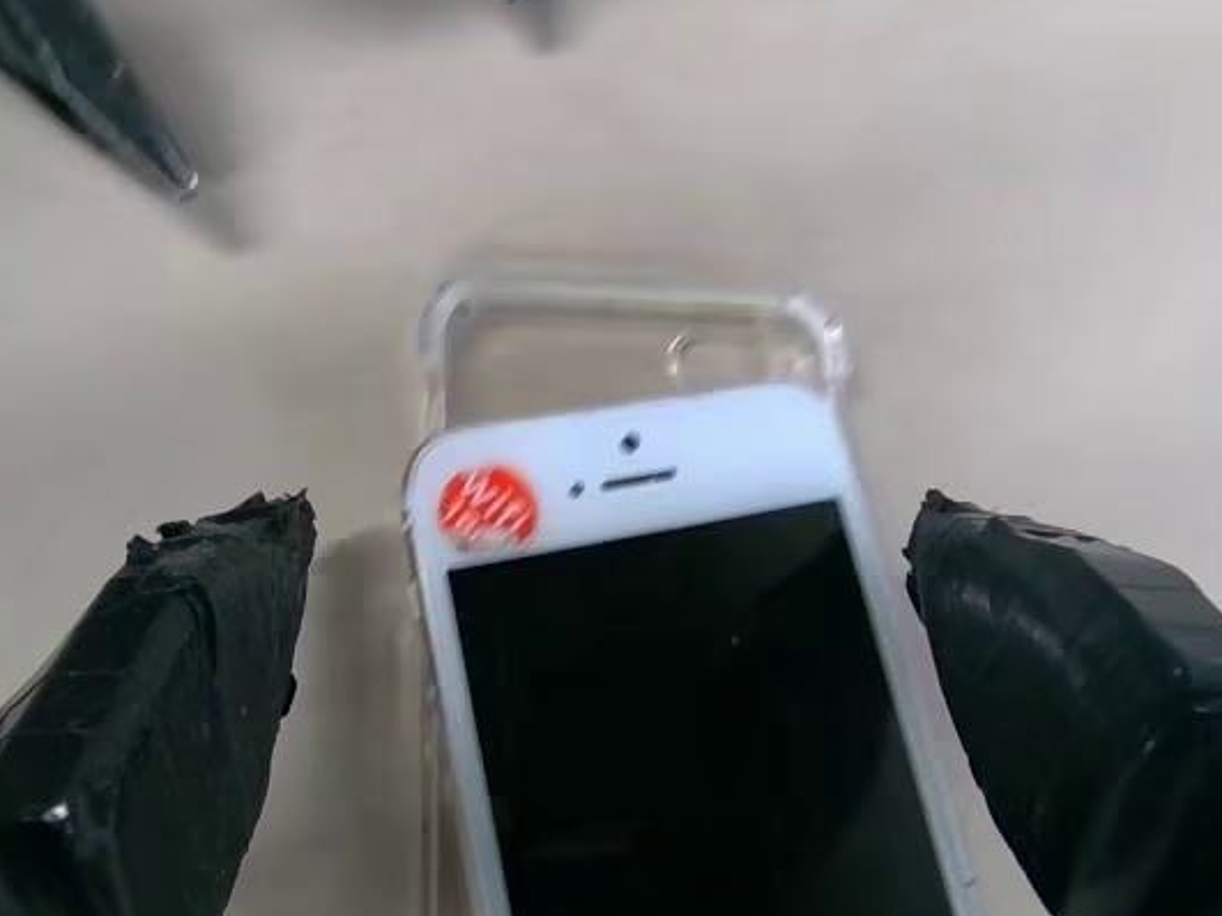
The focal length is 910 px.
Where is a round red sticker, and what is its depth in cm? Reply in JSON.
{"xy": [486, 509], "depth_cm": 10.5}
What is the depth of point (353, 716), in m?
0.11
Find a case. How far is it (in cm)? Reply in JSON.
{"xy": [521, 339], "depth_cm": 12.7}
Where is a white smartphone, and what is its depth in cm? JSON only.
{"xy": [705, 820], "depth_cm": 10.0}
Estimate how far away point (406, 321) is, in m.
0.12
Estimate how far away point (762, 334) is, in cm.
13.4
